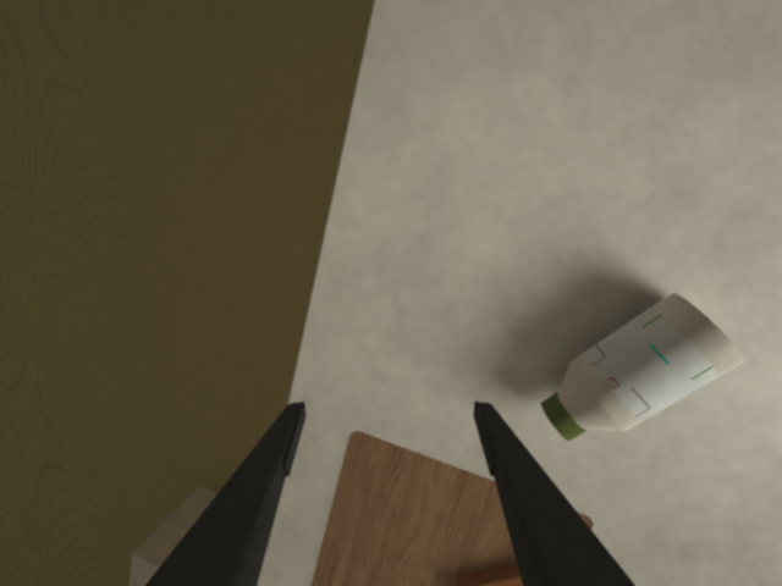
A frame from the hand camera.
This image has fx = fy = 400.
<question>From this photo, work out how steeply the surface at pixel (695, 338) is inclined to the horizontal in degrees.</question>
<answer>approximately 23°</answer>
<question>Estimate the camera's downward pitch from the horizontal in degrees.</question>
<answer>approximately 71°</answer>
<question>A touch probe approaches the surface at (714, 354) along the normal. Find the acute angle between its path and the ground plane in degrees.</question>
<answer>approximately 85°</answer>
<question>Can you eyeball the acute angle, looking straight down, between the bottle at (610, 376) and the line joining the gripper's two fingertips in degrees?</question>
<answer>approximately 43°</answer>
